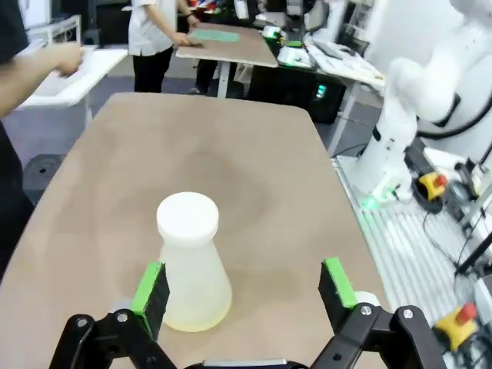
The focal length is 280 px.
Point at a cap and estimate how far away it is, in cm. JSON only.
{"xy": [187, 214], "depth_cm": 22.9}
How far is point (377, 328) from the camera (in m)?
0.094
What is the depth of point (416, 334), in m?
0.080
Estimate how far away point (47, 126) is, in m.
2.049
